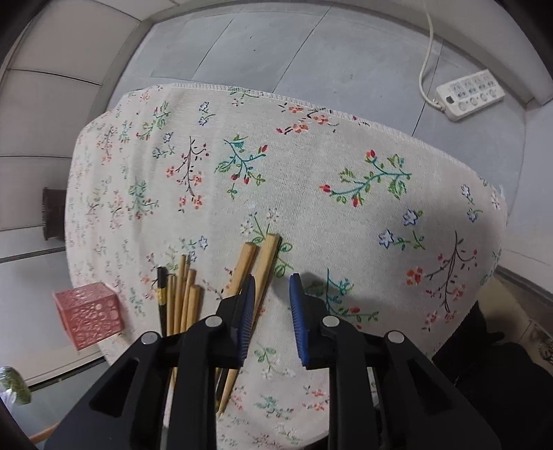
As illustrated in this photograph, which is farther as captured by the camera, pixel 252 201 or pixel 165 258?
pixel 165 258

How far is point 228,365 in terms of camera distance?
0.065 metres

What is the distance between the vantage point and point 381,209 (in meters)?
0.108

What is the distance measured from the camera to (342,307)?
0.399ft

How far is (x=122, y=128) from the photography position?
0.682 feet

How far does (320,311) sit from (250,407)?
0.561 ft

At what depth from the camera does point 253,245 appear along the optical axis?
14.1cm

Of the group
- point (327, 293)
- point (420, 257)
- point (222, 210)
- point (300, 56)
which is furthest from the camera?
point (300, 56)

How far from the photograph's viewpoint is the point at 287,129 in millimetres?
125

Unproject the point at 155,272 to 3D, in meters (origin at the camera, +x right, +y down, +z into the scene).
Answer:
(-0.121, 0.044, 0.192)

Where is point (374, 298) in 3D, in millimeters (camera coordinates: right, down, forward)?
(61, 42, 113)

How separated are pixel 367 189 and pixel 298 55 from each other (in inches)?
17.74

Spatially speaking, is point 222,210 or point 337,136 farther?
point 222,210

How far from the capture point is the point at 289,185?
12.8 centimetres

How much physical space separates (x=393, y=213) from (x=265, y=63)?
49.0 centimetres

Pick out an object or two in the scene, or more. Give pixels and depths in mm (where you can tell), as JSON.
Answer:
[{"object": "flowered cloth", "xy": [346, 145], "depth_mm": 113}, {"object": "white power strip", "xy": [470, 93]}]

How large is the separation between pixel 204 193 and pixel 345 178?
101mm

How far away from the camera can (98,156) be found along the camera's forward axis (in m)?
0.229
